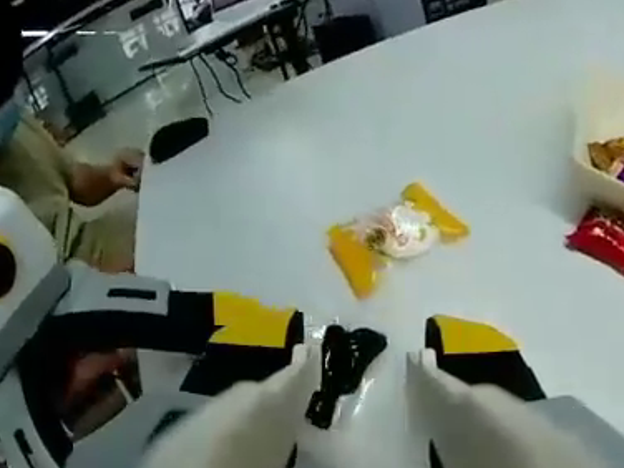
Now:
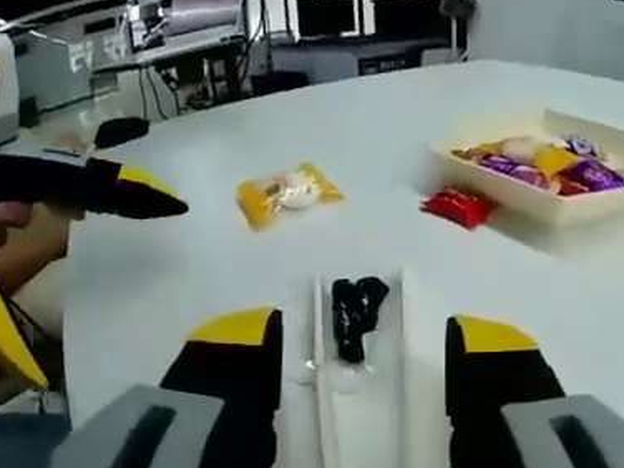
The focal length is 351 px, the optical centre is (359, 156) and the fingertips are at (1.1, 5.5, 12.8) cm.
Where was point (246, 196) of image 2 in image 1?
[341, 247]
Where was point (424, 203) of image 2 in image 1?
[568, 236]
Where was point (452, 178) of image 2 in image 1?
[600, 199]
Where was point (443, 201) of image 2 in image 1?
[595, 236]
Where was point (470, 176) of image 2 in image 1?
out of view
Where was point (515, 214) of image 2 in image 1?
out of view
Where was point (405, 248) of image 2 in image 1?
[560, 313]
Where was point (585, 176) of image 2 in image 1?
out of view
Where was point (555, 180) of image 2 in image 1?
out of view
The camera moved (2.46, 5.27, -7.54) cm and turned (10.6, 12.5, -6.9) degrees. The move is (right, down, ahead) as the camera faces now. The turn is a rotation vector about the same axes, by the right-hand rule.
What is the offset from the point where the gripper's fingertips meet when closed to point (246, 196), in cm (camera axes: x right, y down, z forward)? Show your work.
Same point in image 1: (341, 247)
Lens distortion: small
Corrected for the turn = (341, 247) rotated by (-10.6, -12.5, 6.9) degrees = (241, 318)
Parallax in y = 318 - 196 = 122 px
Pixels from centre = 318 - 156 = 162 px
Depth = (focal length × move down - pixels from centre × move ahead) / parallax = (351 × 5.27 - 162 × (-7.54)) / 122 = (1849.77 - (-1221.48)) / 122 = 3071.25 / 122 = 25.2 cm
Right of the camera ≈ -8.4 cm
Down from the camera ≈ 3.0 cm
Offset = (right, down, depth) - fingertips = (-8.4, 3.0, 25.2) - (1.1, 5.5, 12.8) = (-9.5, -2.5, 12.4) cm
Between the fingers? no
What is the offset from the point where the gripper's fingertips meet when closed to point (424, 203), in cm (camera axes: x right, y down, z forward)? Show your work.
Same point in image 1: (568, 236)
Lens distortion: too large to triangulate
Depth by eye ≈ 24.7 cm
Right of the camera = (x - centre x) × depth / focal length = (424 - 359) × 24.7 / 351 = 4.6 cm
Down from the camera = (y - centre y) × depth / focal length = (203 - 156) × 24.7 / 351 = 3.3 cm
Offset = (right, down, depth) - fingertips = (4.6, 3.3, 24.7) - (1.1, 5.5, 12.8) = (3.5, -2.2, 11.9) cm
Between the fingers? no
